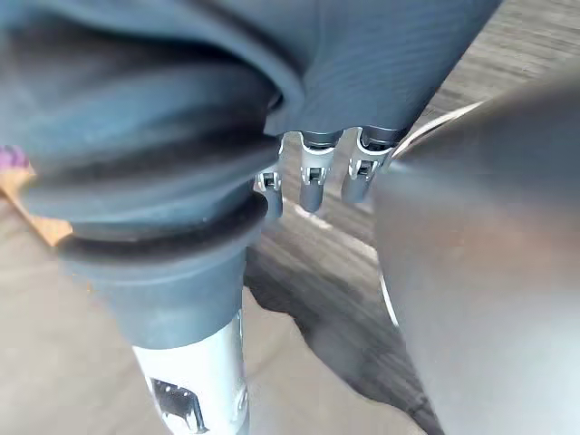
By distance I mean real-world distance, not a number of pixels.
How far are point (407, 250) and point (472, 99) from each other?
494 millimetres

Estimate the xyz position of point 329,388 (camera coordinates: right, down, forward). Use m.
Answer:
(0.071, 0.241, 0.415)

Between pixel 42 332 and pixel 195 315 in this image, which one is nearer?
pixel 195 315

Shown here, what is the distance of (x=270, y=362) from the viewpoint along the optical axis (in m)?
0.430

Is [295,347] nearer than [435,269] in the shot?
No

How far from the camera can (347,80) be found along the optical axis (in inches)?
2.84

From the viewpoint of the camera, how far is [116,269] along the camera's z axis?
52 mm

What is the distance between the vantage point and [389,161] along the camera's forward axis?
118 mm

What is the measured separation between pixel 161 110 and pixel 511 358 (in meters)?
0.073

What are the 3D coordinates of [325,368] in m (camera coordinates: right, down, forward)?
(0.070, 0.227, 0.446)

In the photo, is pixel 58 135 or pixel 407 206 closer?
pixel 58 135

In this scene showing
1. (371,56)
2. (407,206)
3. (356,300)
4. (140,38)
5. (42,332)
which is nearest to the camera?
(140,38)

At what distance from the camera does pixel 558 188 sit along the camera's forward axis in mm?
44

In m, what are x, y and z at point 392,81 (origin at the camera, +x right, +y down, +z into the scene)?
(0.030, -0.040, 0.074)

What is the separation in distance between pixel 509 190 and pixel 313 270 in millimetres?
597

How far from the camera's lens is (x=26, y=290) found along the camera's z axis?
41.0cm

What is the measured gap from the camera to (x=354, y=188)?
0.174m

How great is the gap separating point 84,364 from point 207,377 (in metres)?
0.376

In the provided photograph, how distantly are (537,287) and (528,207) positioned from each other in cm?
1.4

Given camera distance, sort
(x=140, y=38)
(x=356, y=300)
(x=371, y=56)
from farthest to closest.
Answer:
(x=356, y=300) → (x=371, y=56) → (x=140, y=38)

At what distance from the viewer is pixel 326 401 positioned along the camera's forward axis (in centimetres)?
39.7

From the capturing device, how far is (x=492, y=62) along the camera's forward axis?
16.67 inches

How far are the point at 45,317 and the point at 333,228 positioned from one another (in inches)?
20.09
